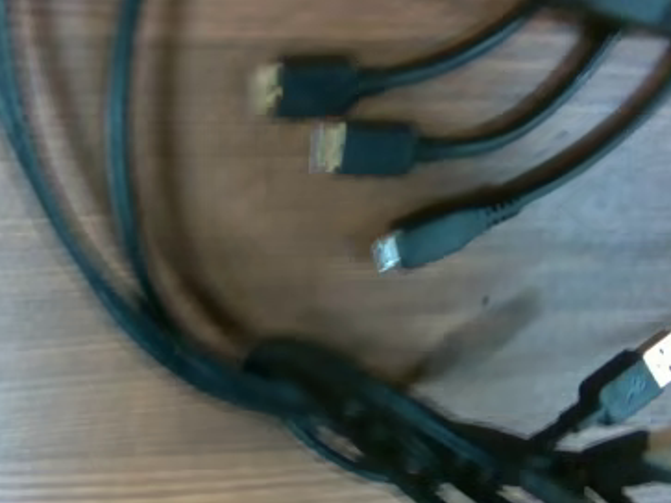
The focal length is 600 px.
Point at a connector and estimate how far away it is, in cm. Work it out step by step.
Position in the image: (305, 87)
Endpoints: (250, 90), (359, 85)
Size in pixels = √((359 − 250)² + (90 − 85)²) = 109 px
Physical size ≈ 2.9 cm
Depth = focal length × physical size / size in pixels = 600 × 2.9 / 109 = 16.0 cm
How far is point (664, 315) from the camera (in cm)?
20.9
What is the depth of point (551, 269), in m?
0.194
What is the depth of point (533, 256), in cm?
19.1
